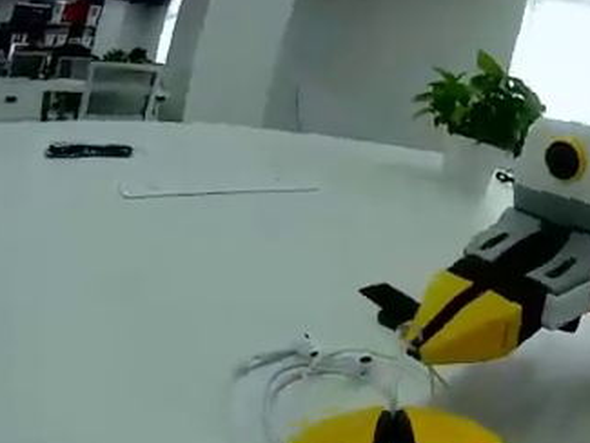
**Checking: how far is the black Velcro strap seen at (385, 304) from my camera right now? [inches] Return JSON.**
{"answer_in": 10.0}

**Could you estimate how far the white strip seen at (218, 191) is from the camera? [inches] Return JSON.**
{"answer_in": 17.2}

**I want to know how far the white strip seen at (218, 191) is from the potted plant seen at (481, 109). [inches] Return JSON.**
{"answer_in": 27.1}

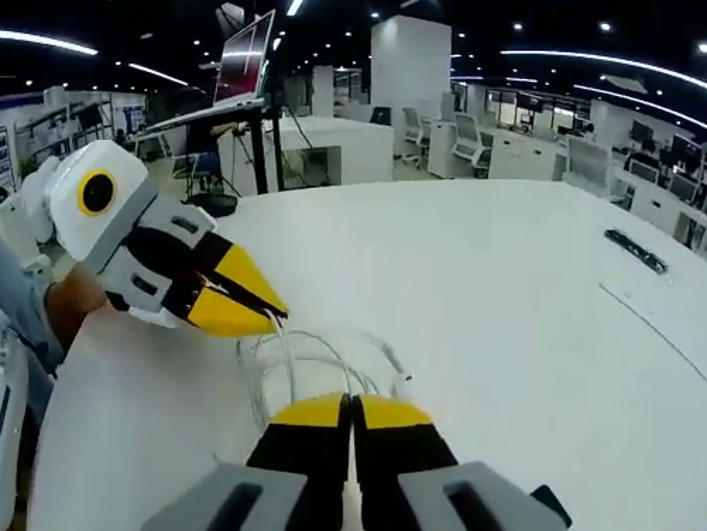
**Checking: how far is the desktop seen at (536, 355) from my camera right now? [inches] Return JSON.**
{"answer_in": 8.0}

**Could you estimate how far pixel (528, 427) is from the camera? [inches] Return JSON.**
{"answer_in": 5.8}

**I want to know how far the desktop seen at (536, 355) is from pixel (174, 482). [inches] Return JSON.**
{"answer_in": 10.7}

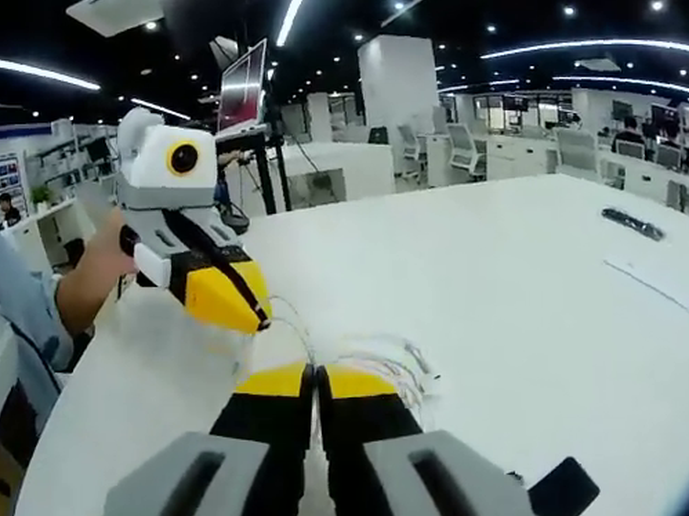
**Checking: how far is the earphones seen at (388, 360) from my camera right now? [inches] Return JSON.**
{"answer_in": 7.8}

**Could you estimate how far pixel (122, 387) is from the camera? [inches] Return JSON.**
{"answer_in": 6.4}

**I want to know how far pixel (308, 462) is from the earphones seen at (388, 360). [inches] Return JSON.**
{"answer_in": 3.7}

